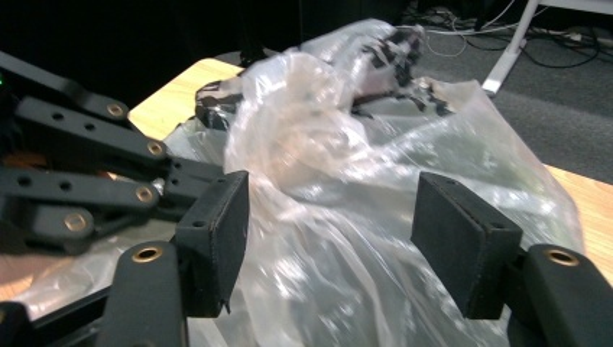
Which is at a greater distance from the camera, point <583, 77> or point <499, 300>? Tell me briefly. point <583, 77>
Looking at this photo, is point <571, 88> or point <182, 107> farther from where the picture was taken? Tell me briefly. Point <571, 88> is more distant.
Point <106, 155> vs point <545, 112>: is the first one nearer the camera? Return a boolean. true
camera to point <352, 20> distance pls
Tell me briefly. Depth: 1.44 m.
